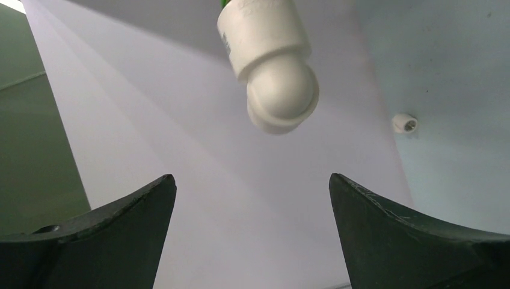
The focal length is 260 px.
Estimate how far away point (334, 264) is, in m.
0.76
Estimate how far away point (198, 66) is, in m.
0.74
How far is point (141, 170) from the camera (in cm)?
77.3
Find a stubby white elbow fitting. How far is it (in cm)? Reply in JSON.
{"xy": [261, 29], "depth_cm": 10.8}
